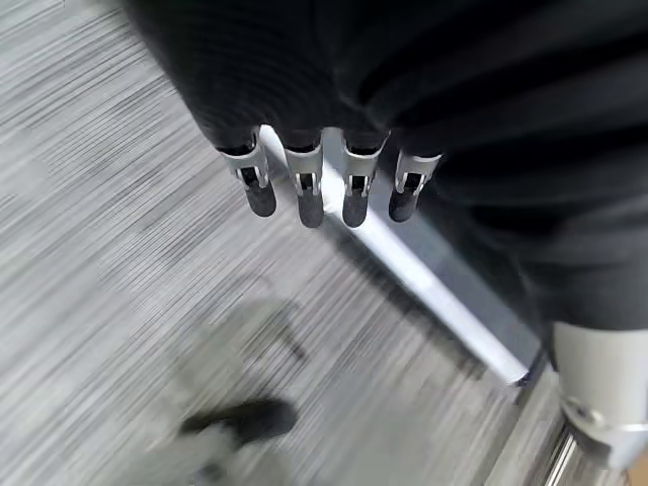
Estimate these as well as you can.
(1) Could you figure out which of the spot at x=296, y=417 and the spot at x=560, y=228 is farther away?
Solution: spot at x=296, y=417
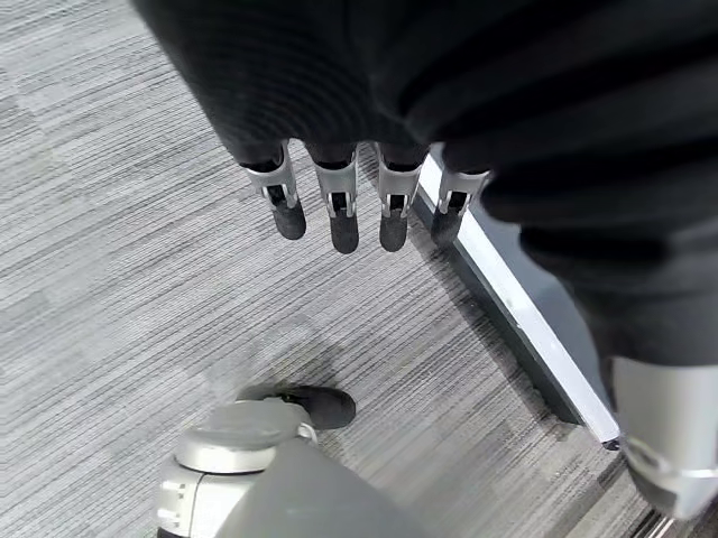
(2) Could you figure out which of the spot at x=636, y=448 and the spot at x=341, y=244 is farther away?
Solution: spot at x=341, y=244
